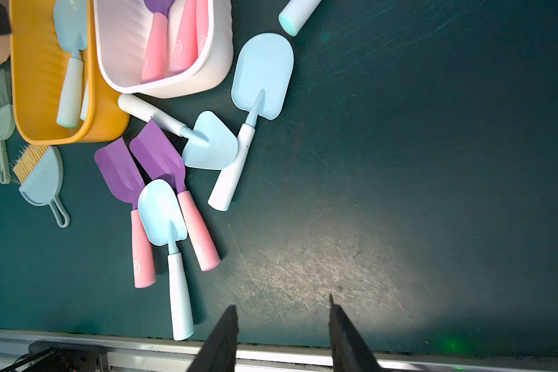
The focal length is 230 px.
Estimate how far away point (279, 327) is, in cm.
28.6
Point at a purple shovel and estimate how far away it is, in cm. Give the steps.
Pixel: (114, 159)
Edges: (110, 143), (154, 282)
Apparent size = sqrt((154 - 110)**2 + (282 - 143)**2) = 146 px
Real size ~ 20.0 cm
Distance from the camera = focal length * real size / apparent size = 230 * 20.0 / 146 = 31.5 cm
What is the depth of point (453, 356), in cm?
23.1
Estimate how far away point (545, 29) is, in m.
0.203
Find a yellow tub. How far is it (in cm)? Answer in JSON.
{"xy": [39, 60], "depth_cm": 35.8}
